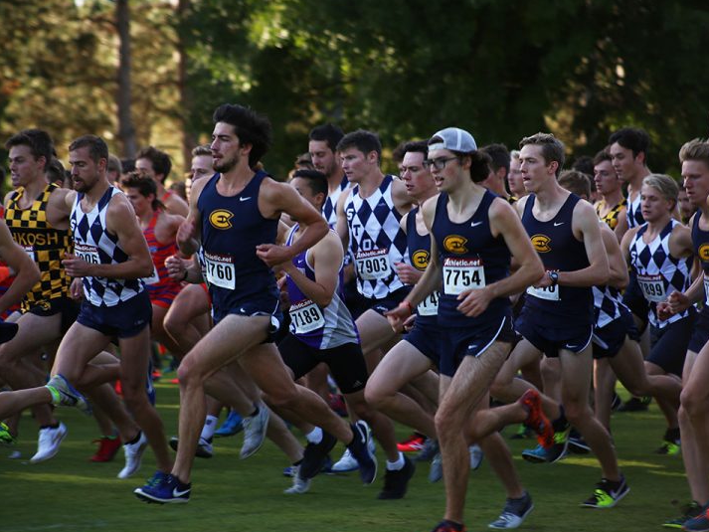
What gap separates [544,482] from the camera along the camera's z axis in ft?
60.7

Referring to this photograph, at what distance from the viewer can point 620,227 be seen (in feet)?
76.9

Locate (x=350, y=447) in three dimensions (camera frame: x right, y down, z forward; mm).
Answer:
(-25, 1161, 17442)

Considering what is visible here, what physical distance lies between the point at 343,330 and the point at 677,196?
4.48m

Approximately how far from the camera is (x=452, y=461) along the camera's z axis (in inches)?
539

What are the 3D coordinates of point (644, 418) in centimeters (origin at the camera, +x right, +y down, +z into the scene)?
(280, 147, 2634)

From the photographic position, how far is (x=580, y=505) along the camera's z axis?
1654 centimetres

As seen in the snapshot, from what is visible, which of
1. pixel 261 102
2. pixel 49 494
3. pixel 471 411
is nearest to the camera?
pixel 471 411

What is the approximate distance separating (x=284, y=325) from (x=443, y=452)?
272 centimetres

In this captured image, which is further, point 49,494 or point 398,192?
point 398,192

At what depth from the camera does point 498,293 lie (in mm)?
13783

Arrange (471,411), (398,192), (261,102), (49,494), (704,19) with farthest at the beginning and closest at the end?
(261,102) > (704,19) > (398,192) > (49,494) > (471,411)

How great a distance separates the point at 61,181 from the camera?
943 inches

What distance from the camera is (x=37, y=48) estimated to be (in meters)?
77.2

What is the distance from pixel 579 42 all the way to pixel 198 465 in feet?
81.5

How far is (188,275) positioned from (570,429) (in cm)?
445

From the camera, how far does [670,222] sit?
834 inches

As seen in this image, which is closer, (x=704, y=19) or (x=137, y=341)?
(x=137, y=341)

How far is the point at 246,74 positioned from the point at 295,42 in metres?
2.83

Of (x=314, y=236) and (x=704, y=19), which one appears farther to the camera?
(x=704, y=19)

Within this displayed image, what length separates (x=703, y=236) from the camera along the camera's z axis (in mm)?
17660

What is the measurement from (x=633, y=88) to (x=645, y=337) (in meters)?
22.7

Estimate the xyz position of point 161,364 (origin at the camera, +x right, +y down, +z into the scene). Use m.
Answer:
(-2.67, 1.36, 37.87)
